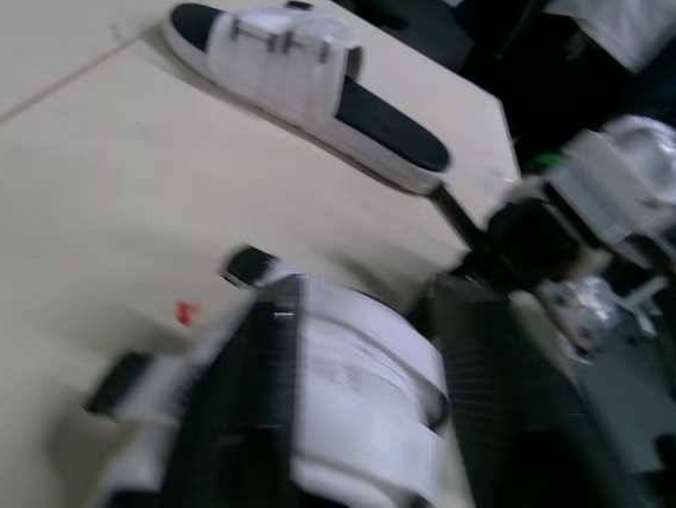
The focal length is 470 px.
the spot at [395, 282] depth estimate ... 31 cm.
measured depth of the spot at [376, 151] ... 38 cm.
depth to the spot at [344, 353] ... 13 cm.
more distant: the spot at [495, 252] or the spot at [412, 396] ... The spot at [495, 252].
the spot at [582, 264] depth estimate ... 23 cm.
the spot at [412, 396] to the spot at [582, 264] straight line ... 14 cm.
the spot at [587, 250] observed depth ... 22 cm.
